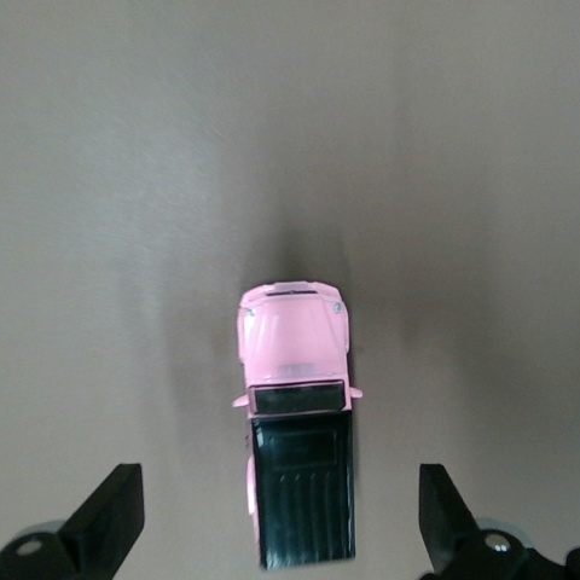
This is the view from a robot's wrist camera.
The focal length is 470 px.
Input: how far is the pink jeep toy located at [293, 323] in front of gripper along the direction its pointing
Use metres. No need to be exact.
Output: 0.05 metres
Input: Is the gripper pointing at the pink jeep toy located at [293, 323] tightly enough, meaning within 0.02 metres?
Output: no
